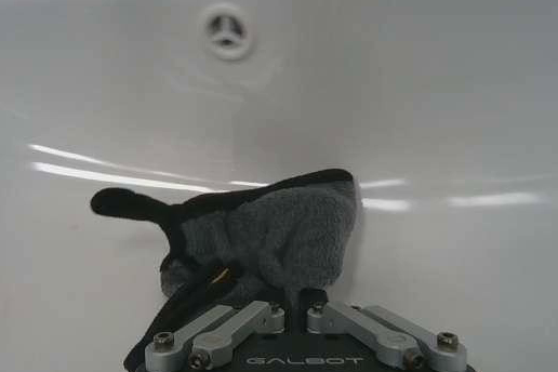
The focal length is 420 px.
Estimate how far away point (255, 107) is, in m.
0.240
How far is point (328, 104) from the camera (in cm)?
23.0
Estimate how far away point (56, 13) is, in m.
0.238
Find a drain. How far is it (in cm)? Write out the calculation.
Position in the image: (225, 26)
Endpoints: (217, 5), (237, 59)
Size in the image = √((237 - 217)² + (59 - 5)²) = 58 px
Physical size ≈ 2.9 cm
Distance = focal length × physical size / size in the image = 420 × 2.9 / 58 = 21.0 cm
